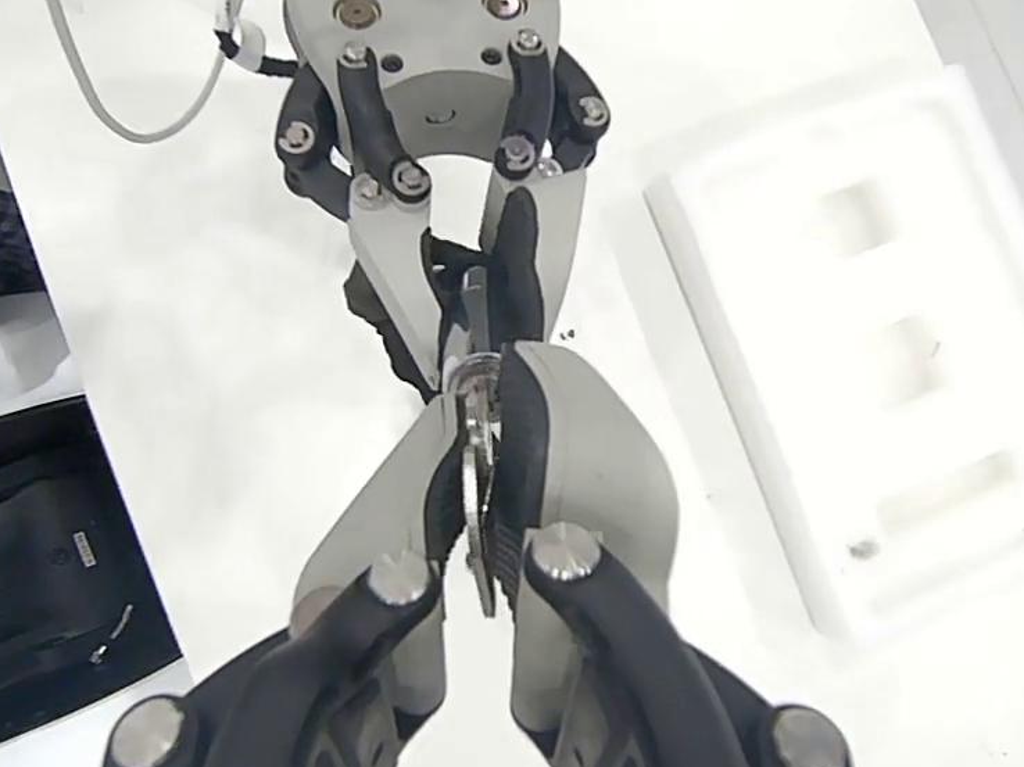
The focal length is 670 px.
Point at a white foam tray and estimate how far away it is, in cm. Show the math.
Pixel: (876, 305)
Edge pixels: (798, 109), (986, 588)
Size in the image = sqrt((986 - 798)^2 + (588 - 109)^2) = 515 px
Real size ≈ 30.7 cm
Distance from the camera = focal length * real size / size in the image = 670 * 30.7 / 515 = 39.9 cm
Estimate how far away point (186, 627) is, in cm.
40.1
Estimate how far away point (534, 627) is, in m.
0.086
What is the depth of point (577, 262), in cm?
41.6
